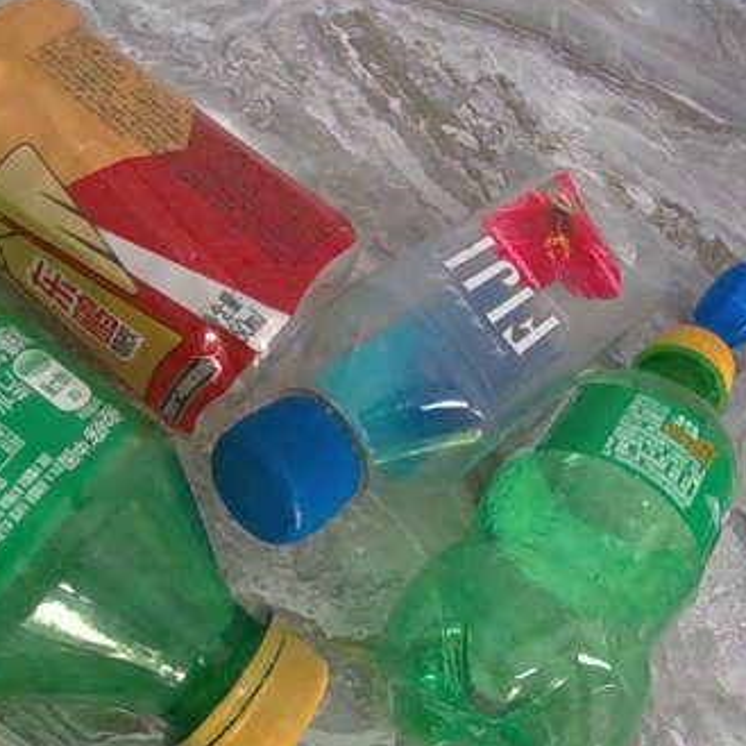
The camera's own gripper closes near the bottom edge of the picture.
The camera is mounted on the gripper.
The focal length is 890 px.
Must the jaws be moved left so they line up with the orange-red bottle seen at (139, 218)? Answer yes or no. yes
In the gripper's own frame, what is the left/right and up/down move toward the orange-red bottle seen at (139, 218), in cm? left: 5.7 / up: 2.4
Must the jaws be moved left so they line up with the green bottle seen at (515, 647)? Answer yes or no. no
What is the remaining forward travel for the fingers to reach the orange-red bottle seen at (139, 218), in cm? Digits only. 11.3
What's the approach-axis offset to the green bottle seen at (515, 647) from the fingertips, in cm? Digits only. 7.5
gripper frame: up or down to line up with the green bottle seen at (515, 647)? down
